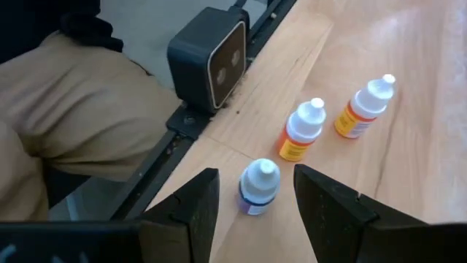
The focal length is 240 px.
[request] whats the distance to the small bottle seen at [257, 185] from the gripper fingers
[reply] 0.006 meters
